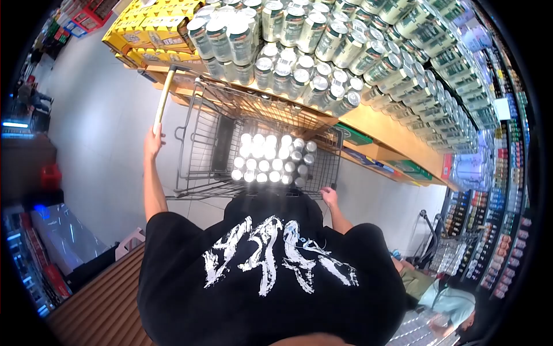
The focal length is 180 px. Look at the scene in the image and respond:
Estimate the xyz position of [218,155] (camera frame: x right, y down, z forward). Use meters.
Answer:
(-0.243, -0.077, 0.798)

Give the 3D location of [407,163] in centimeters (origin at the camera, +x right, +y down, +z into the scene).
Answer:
(86.1, -5.5, 86.7)

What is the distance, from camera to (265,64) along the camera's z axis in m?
0.514

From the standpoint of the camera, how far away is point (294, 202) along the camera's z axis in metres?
0.596

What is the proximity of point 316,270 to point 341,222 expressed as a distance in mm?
317

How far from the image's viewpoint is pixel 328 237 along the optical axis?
0.463m

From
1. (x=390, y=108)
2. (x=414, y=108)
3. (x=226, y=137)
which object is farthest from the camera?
(x=226, y=137)

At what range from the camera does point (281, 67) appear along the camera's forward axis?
512mm

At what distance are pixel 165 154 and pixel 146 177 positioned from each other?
1.350m

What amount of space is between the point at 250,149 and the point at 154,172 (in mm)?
518

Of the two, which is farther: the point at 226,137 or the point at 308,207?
the point at 226,137

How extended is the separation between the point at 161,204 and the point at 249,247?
0.277 meters

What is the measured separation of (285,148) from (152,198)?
64.9cm

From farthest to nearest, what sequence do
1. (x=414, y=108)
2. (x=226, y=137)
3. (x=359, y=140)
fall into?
(x=359, y=140) → (x=226, y=137) → (x=414, y=108)

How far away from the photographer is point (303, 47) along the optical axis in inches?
19.13

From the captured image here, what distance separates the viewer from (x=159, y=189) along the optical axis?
0.418 metres

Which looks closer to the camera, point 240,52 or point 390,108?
point 240,52

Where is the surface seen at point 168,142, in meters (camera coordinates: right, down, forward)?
(-1.016, -0.290, 1.530)

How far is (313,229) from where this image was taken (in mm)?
496

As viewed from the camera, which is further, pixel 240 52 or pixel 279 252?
pixel 240 52

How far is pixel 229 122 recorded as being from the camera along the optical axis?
32.93 inches

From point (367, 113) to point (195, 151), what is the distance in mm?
1181

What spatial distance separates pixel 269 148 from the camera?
881 mm
